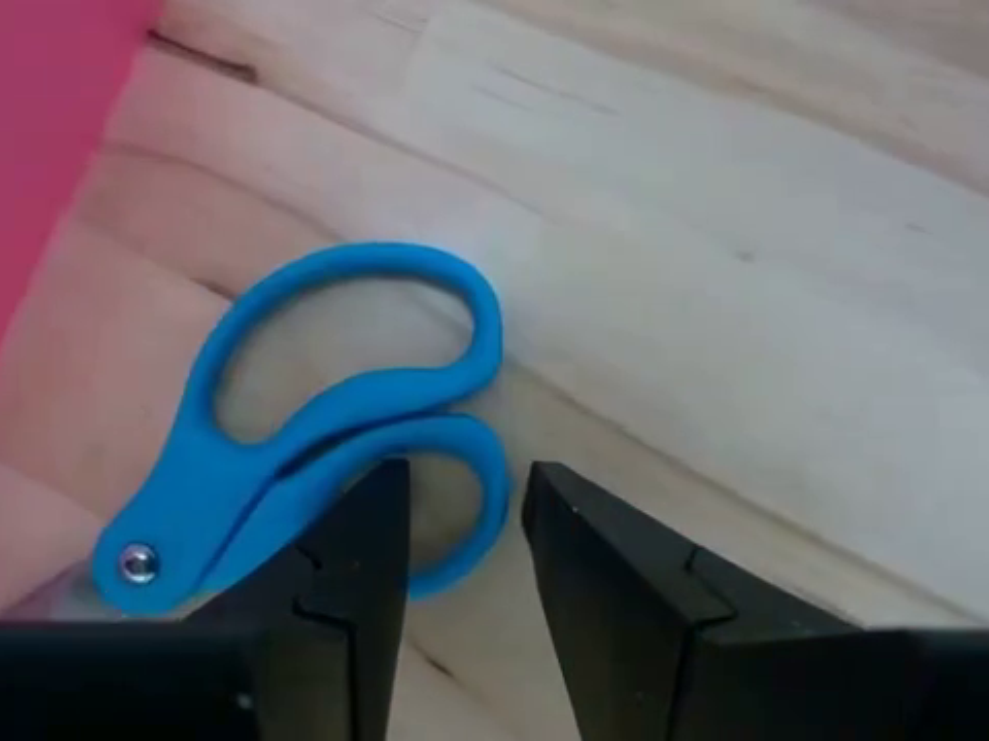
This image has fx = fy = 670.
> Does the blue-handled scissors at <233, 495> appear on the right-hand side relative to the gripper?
No
